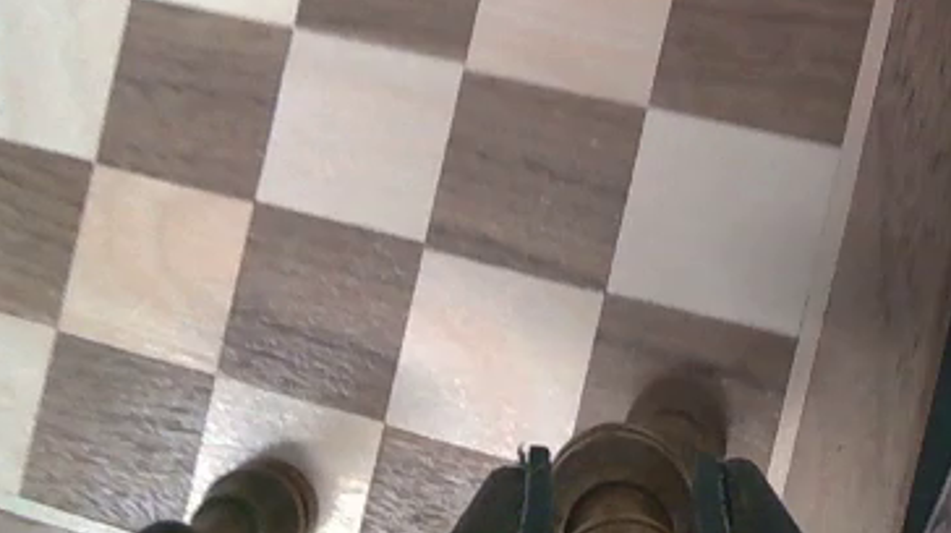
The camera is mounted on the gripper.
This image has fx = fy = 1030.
Find the true width of the dark square at column 539, row 160.

0.030 m

Where along the depth axis is the dark square at column 539, row 160, counting from the camera?

0.164 m

